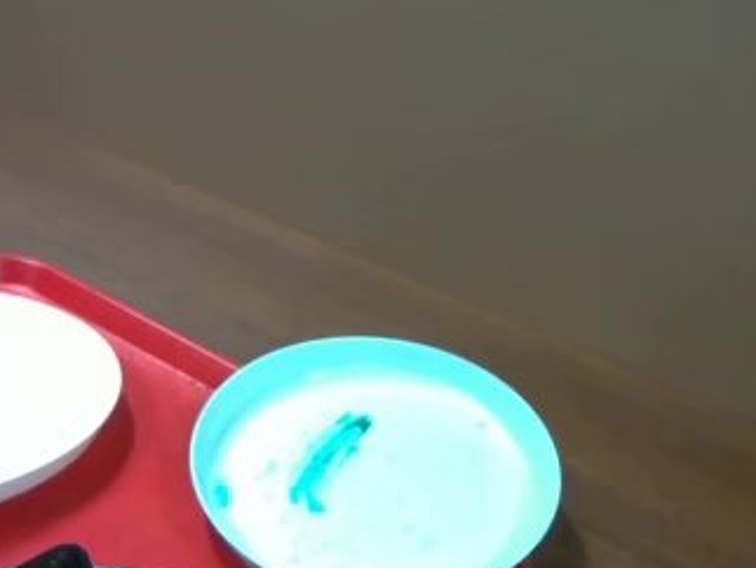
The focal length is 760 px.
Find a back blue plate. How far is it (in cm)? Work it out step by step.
Location: (379, 468)
Edge pixels: (193, 472), (559, 472)
Size in the image = 559 - 193 = 366 px
True size: about 18.2 cm
Distance = focal length * true size / size in the image = 760 * 18.2 / 366 = 37.8 cm
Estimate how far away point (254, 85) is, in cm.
69.0
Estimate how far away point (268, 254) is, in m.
0.653
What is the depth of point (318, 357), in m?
0.448
